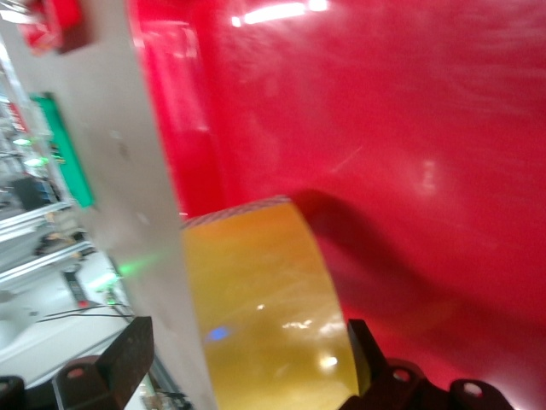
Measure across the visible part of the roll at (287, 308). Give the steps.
Actual size ≈ 5.2 cm
Endpoints: (199, 330), (336, 296)
Size in pixels = √((336 − 199)² + (330 − 296)²) = 141 px
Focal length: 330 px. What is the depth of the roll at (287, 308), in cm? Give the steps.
Distance from the camera = focal length × actual size ÷ size in pixels = 330 × 5.2 ÷ 141 = 12.2 cm
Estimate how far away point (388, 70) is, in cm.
11.3
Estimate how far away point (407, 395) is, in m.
0.095
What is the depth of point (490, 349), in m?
0.123
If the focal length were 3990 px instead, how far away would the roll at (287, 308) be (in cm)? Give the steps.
Distance from the camera = focal length × actual size ÷ size in pixels = 3990 × 5.2 ÷ 141 = 147.1 cm
